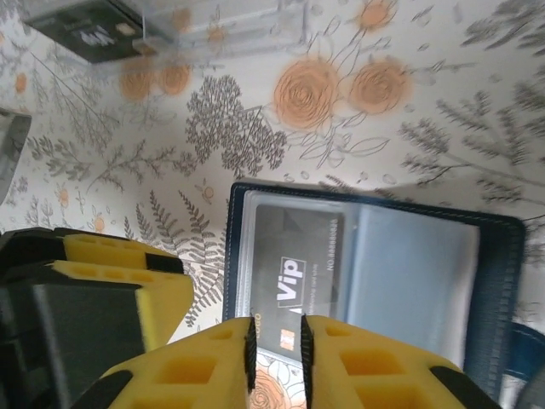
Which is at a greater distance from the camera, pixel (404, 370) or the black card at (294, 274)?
the black card at (294, 274)
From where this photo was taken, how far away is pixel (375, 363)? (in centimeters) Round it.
approx. 7 cm
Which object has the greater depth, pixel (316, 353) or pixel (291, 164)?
pixel (291, 164)
